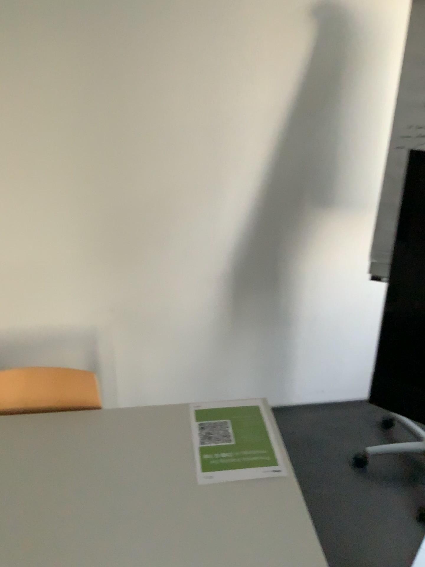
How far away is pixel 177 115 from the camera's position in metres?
1.90

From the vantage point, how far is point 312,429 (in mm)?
2344

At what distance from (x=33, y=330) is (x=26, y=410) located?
2.71ft

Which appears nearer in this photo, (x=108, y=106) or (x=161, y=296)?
(x=108, y=106)

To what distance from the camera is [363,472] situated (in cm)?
208

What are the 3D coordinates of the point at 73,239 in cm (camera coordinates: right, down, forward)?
(-59, -16, 201)

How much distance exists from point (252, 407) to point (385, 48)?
1.56 meters

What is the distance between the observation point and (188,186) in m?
2.01

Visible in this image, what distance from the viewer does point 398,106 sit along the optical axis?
1.74 meters

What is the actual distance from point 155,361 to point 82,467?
46.2 inches

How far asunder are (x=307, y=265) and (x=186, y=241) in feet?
1.96

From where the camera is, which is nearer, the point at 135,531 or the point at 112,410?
the point at 135,531

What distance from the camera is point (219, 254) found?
2.15 m

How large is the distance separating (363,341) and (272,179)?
3.30 feet

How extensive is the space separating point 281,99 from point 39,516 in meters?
1.68

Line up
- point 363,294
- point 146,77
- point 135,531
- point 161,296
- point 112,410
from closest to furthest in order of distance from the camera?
point 135,531 → point 112,410 → point 146,77 → point 161,296 → point 363,294

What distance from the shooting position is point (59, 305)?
2.11 meters

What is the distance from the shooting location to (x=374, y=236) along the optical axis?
5.88ft

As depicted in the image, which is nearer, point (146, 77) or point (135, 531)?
point (135, 531)

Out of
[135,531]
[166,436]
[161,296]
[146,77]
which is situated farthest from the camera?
[161,296]

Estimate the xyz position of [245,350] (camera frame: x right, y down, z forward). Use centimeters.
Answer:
(17, 36, 236)

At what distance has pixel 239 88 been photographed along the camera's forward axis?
190cm

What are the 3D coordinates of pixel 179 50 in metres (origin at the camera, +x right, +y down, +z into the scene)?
(-0.12, -0.86, 1.81)
